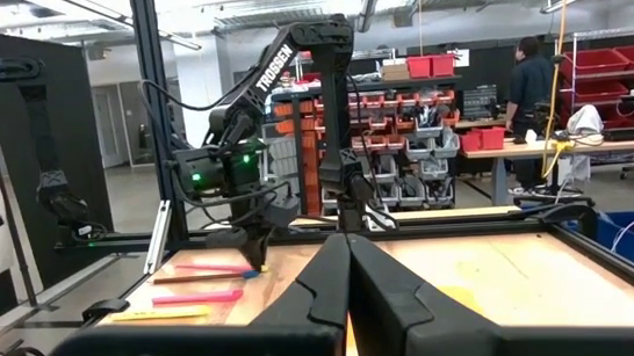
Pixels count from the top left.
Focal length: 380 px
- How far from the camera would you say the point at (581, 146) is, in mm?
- Approximately 2187 mm.
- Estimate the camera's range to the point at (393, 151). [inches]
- Looks like 90.5 in.
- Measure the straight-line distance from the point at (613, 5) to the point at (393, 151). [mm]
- Around 4079 mm.
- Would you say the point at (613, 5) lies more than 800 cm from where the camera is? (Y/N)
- N
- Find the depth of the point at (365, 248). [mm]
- Roughly 91 mm.
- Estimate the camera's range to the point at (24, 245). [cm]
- That's 226.0 cm.
